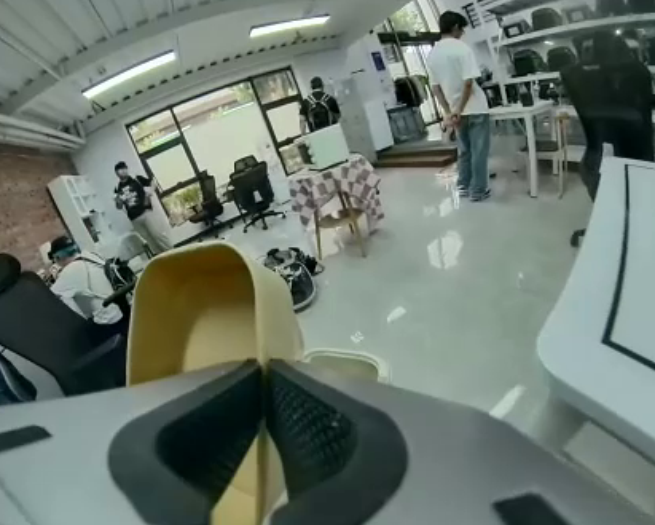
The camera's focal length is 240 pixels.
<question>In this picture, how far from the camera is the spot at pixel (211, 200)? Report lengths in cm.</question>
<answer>roughly 375.8 cm</answer>
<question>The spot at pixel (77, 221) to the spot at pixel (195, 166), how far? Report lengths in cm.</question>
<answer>roughly 238.5 cm</answer>
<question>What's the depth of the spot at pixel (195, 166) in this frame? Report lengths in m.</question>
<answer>roughly 3.861 m</answer>
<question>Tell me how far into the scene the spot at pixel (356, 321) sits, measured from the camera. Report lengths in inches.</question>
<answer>roughly 54.0 in</answer>
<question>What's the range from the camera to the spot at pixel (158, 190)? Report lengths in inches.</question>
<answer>roughly 144.3 in</answer>
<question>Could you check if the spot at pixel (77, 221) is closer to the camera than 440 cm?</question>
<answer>yes</answer>
